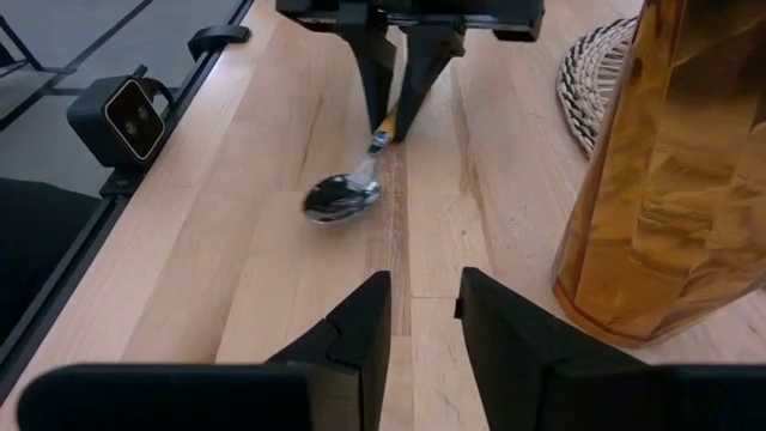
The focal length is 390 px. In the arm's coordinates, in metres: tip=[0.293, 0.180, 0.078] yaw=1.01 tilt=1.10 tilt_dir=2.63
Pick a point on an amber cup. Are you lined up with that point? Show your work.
Amber cup: at (661, 258)
Where the gripper would land if lowered vertically: (425, 387)
Offset right in the picture ≈ 0.088 m
Offset up in the picture ≈ 0.023 m
Picture right, in the arm's axes = (cos(yaw), sin(yaw)) = (cos(1.01), sin(1.01)) = (0.532, 0.847)
Picture up, in the arm's axes = (-sin(yaw), cos(yaw)) = (-0.847, 0.532)
Move = offset right × picture right + offset up × picture up = 0.088 × (0.532, 0.847) + 0.023 × (-0.847, 0.532) = (0.027, 0.087) m
Target = tip + move = (0.293, 0.180) + (0.027, 0.087) = (0.320, 0.267) m
Length of the move = √(0.027² + 0.087²) = 0.091 m
Lined up (within 0.02 m)? 0.091 ≥ 0.02, so no
